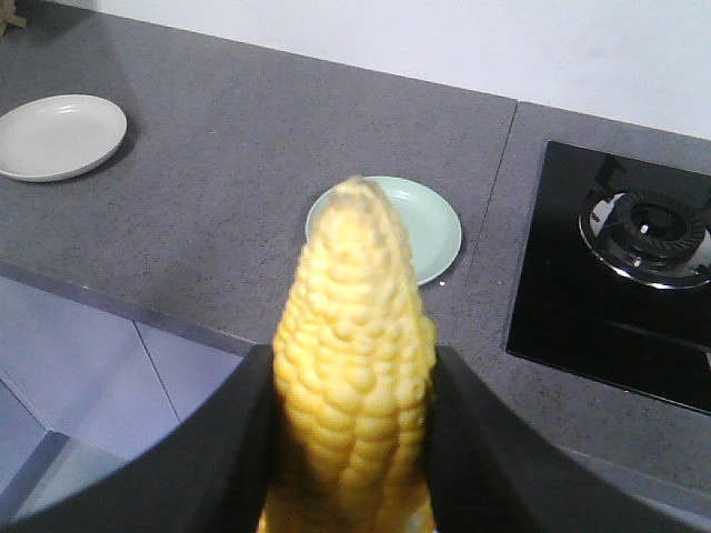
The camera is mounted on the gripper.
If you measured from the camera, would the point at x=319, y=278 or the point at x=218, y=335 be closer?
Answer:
the point at x=319, y=278
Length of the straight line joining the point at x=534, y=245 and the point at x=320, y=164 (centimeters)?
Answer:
32.8 cm
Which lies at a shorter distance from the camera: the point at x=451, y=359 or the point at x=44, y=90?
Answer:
the point at x=451, y=359
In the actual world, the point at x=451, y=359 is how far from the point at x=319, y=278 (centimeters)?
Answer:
3.2 cm
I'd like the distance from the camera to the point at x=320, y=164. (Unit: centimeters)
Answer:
82.3 cm
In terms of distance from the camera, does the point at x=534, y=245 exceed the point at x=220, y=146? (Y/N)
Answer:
N
